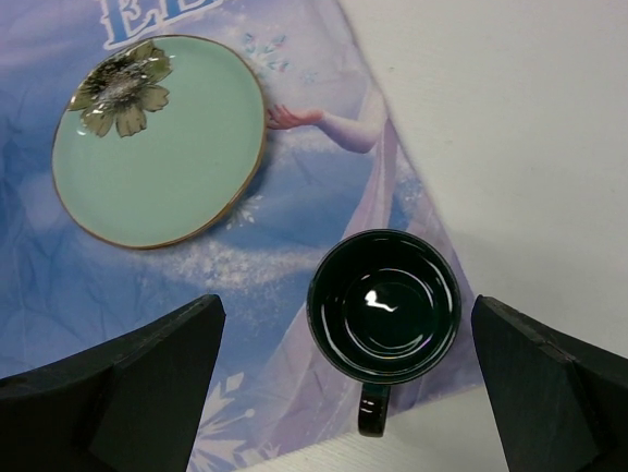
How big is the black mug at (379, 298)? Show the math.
Physical size: about 8.7 cm
Edges: (349, 237), (418, 376)
Size in pixels = sqrt((418 - 349)^2 + (376 - 237)^2) = 155 px
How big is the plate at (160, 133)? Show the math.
Physical size: about 20.1 cm
Edges: (103, 239), (216, 43)
Size in pixels = sqrt((216 - 103)^2 + (239 - 43)^2) = 226 px
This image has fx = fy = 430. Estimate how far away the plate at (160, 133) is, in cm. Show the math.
Distance from the camera = focal length * physical size / size in pixels = 430 * 20.1 / 226 = 38.2 cm
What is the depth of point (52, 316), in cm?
36.5
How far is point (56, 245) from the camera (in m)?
0.379
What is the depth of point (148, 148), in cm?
38.1
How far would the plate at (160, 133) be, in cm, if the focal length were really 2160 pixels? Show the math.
Distance from the camera = focal length * physical size / size in pixels = 2160 * 20.1 / 226 = 192.1 cm
